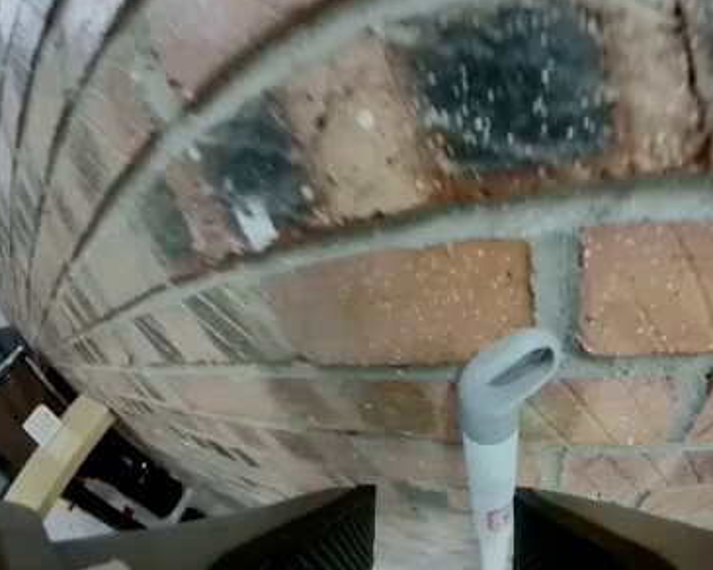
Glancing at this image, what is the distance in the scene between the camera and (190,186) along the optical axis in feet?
0.39

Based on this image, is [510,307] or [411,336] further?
[411,336]

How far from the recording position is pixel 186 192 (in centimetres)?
12.3

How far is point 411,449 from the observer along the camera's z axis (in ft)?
0.52

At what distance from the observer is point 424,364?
114 millimetres

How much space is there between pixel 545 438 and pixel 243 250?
159 mm

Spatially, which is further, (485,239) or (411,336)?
(411,336)

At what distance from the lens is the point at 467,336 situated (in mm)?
98

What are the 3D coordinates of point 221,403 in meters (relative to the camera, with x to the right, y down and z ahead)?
(-0.119, 0.094, 0.242)

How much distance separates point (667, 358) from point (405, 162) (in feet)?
0.35

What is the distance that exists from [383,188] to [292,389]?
0.437ft

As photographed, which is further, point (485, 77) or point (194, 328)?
point (194, 328)

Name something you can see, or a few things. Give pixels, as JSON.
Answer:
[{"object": "handle", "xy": [491, 477]}]

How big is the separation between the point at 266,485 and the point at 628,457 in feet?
1.51

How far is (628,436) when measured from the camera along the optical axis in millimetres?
83

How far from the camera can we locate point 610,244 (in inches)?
2.37

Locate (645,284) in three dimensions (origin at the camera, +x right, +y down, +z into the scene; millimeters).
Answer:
(80, -4, 58)

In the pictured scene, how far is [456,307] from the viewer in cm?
9.4
